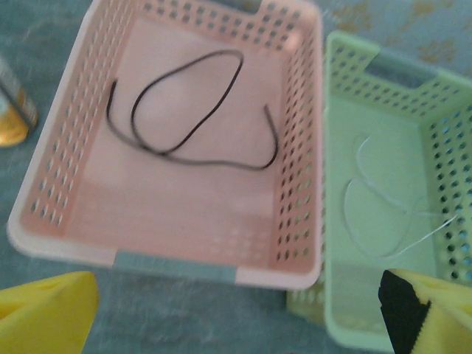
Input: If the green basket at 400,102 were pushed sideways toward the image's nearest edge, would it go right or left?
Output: right
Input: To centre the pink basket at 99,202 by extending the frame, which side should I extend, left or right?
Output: left
